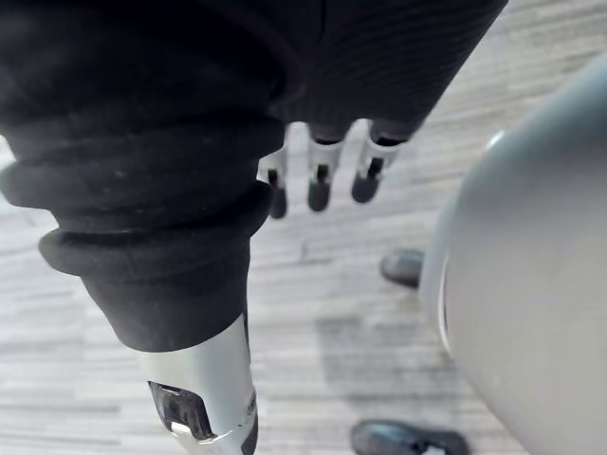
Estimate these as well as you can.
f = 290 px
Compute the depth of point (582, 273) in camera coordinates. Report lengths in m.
0.120m
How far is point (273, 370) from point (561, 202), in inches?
22.5in
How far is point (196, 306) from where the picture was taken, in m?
0.061m
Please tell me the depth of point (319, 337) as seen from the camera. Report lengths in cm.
58.0cm
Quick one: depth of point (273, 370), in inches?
23.4in
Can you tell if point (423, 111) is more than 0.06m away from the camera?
yep
